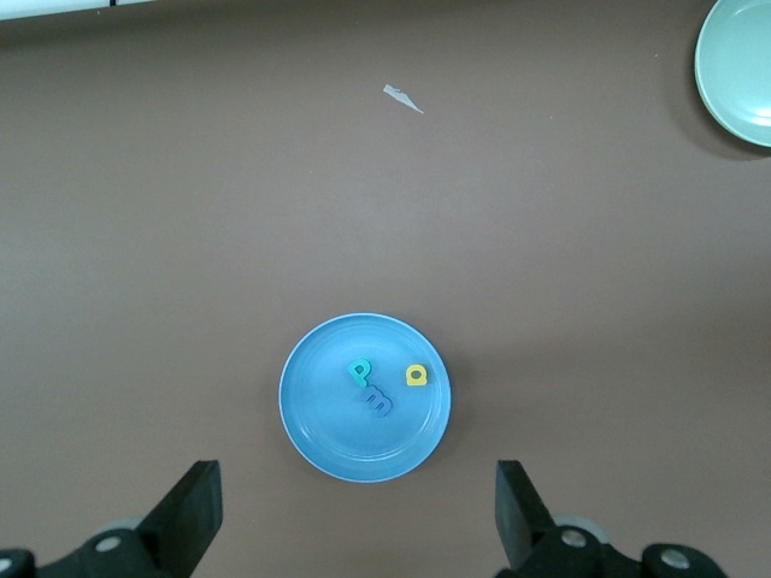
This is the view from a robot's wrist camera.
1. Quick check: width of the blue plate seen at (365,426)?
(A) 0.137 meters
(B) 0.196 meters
(B)
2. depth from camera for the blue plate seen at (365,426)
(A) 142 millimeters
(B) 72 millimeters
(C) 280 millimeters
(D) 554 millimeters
(D)
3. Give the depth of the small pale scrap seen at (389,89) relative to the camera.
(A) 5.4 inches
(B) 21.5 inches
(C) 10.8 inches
(B)
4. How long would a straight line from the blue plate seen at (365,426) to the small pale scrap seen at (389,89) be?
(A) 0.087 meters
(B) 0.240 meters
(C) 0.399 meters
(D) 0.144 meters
(C)
